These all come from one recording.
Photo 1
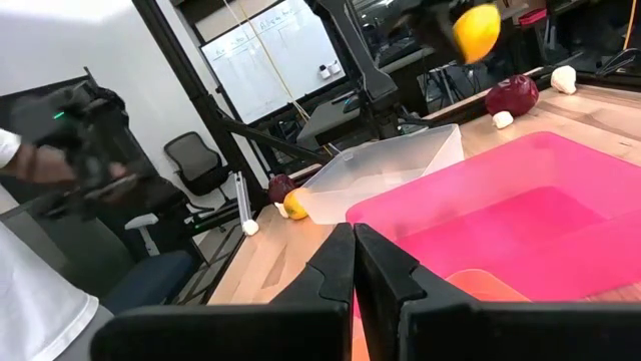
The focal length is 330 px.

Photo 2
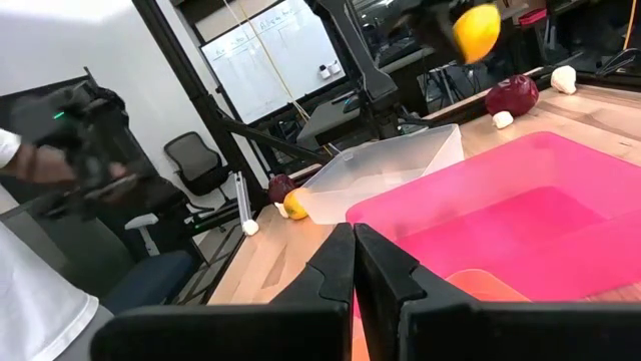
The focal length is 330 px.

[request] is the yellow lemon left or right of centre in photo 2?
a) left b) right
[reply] b
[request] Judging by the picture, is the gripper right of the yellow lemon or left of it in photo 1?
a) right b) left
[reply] b
